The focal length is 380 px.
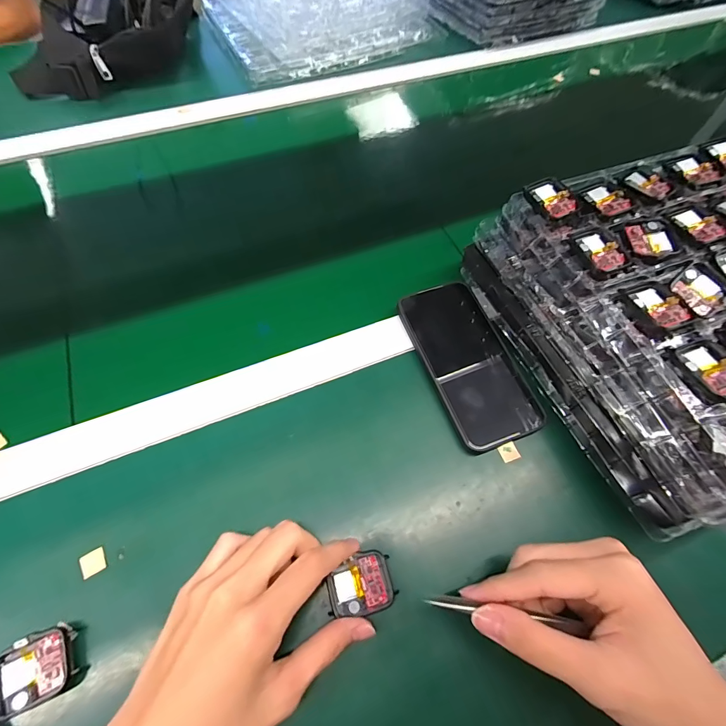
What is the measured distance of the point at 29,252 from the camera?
101.5 centimetres

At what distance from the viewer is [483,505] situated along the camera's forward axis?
1.004ft

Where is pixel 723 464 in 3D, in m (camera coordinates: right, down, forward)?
(0.221, 0.062, 0.236)

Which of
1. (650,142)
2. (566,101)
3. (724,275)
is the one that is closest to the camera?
(724,275)

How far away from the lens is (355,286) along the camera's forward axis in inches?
19.55

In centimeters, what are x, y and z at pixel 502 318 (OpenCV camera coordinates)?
(13.0, -4.2, 35.7)

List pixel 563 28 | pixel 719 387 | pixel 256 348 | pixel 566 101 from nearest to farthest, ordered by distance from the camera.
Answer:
pixel 719 387, pixel 256 348, pixel 563 28, pixel 566 101

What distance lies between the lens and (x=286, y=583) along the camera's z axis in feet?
0.734

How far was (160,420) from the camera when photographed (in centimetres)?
33.3

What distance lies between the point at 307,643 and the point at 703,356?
32.2cm

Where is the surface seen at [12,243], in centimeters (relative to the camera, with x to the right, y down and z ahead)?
(-89.7, -30.6, 98.3)

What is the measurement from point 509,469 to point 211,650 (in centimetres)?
24.1

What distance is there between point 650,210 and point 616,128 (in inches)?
52.14

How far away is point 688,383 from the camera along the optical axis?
0.819 feet

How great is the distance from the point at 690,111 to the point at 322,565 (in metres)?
1.477

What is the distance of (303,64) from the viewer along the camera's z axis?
561 mm

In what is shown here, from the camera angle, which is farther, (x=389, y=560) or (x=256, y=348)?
(x=256, y=348)

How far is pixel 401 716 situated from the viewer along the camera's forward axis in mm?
253

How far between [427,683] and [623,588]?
5.75 inches

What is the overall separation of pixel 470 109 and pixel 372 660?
0.887 metres

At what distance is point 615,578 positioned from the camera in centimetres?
21.3

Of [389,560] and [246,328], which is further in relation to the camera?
[246,328]

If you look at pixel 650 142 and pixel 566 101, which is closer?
pixel 650 142
